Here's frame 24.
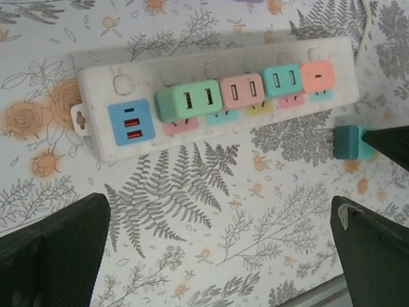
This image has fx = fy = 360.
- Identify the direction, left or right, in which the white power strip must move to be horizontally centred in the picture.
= right
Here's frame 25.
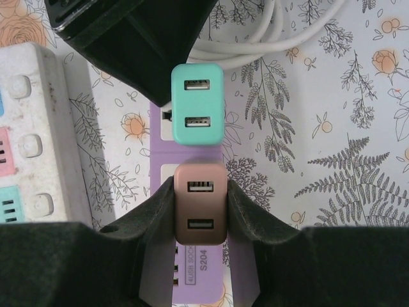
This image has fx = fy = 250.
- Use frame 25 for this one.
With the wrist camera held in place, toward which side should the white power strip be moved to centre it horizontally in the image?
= right
